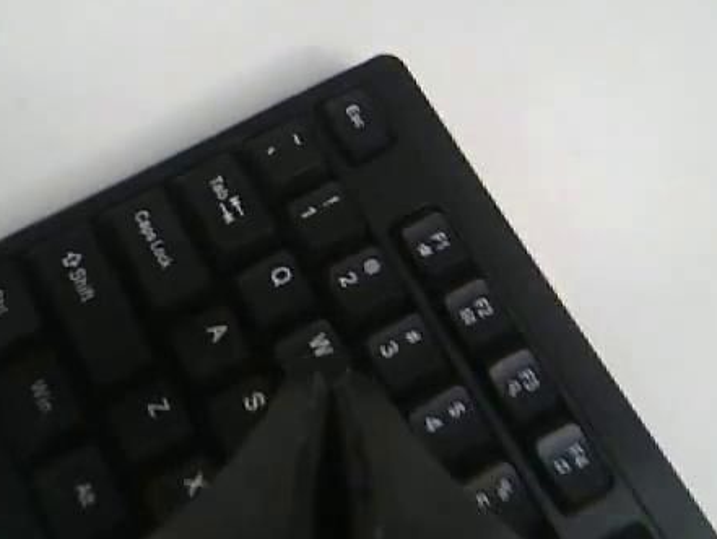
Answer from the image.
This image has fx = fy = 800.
Estimate the camera's range to the surface at (x=299, y=219). Tell me briefly.
=> Depth: 7.4 inches.
How far away does the surface at (x=657, y=344) sit from the point where this was shot? Tell me briefly.
=> 8.2 inches from the camera.
So how far away from us is the keyboard at (x=160, y=264) in this picture? Tell me briefly.
=> Maybe 7.3 inches.
At what distance from the camera does the surface at (x=428, y=391) appear? Tell me briefly.
=> Approximately 7.1 inches.
Work out whether the surface at (x=701, y=44) or the surface at (x=334, y=442) is the more distant one. Answer in a sentence.
=> The surface at (x=701, y=44) is further away.
